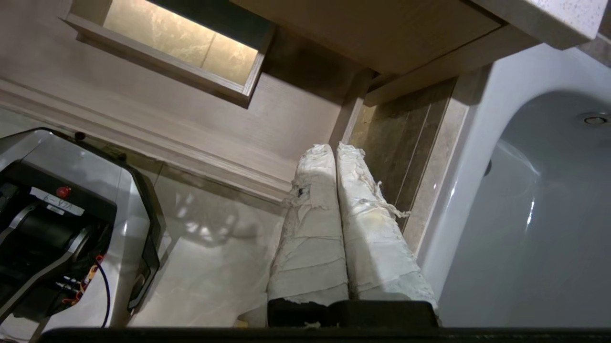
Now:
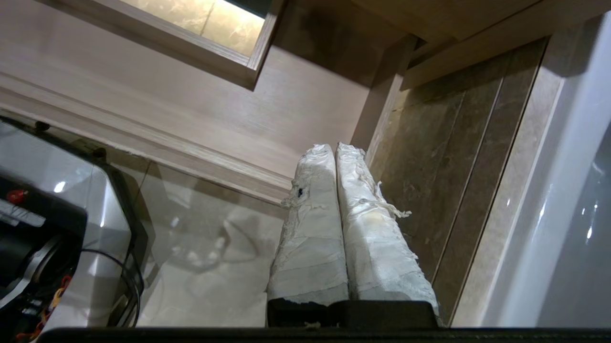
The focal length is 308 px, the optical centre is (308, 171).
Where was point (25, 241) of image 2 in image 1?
[67, 227]
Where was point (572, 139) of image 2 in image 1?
[472, 150]
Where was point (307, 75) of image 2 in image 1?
[291, 95]
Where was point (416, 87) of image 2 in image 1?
[381, 104]
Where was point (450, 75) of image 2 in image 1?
[402, 97]
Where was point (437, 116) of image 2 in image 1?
[391, 129]
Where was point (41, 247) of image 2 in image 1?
[79, 232]
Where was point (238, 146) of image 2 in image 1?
[235, 153]
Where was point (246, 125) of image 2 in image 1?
[241, 136]
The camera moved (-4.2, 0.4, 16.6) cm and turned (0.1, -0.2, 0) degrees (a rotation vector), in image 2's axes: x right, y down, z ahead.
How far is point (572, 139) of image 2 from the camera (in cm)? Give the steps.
In image 1: (472, 150)
Lens distortion: small
Corrected for the turn = (472, 150) rotated by (-0.1, 0.2, 0) degrees = (473, 151)
Disparity in x = 473 - 572 = -99 px
Pixels from centre = 473 - 308 = 165 px
Depth = (focal length * move right - pixels from centre * move ahead) / disparity = (308 * (-4.2) - 165 * 16.6) / (-99) = (-1293.6 - 2739) / (-99) = -4032.6 / (-99) = 40.7 cm
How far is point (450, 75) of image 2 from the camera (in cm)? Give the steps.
In image 1: (402, 97)
Lens distortion: small
Corrected for the turn = (402, 97) rotated by (-0.1, 0.2, 0) degrees = (403, 97)
Disparity in x = 403 - 450 = -47 px
Pixels from centre = 403 - 308 = 95 px
Depth = (focal length * move right - pixels from centre * move ahead) / disparity = (308 * (-4.2) - 95 * 16.6) / (-47) = (-1293.6 - 1577) / (-47) = -2870.6 / (-47) = 61.1 cm
